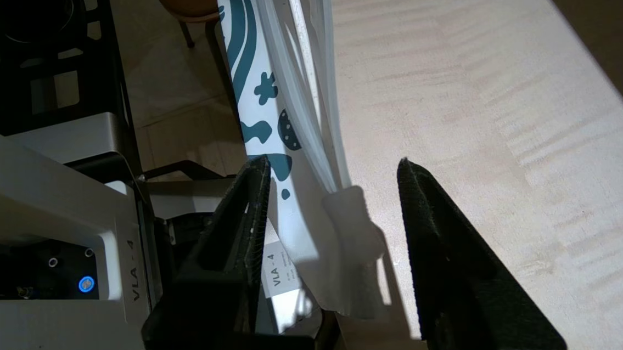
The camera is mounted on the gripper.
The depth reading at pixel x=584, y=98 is 22cm.
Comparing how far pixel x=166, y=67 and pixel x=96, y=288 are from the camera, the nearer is pixel x=96, y=288.
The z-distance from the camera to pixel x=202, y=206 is 76cm.
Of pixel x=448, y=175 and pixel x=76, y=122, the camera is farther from pixel x=76, y=122.
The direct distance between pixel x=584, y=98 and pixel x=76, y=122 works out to 47cm.
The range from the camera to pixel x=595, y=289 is 19cm.
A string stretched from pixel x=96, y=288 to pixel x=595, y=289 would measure 42cm.
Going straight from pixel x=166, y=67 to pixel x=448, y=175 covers 120cm.
